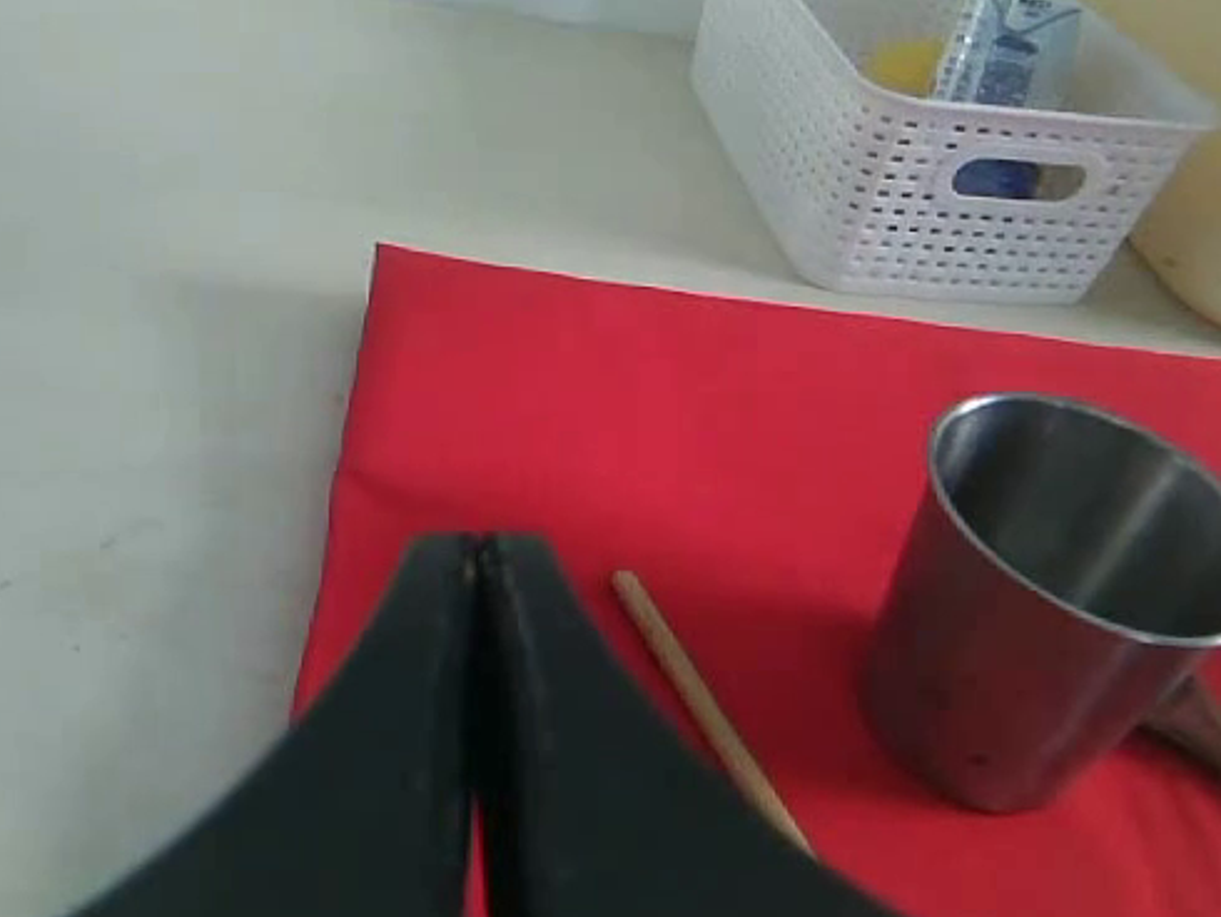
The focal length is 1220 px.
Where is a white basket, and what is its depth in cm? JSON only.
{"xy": [940, 128], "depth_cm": 44.1}
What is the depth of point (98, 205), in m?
0.465
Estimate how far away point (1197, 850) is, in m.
0.303
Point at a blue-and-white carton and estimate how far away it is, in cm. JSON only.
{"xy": [1002, 38], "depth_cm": 50.2}
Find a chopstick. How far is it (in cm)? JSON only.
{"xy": [703, 701], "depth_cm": 31.3}
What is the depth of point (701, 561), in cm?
35.5
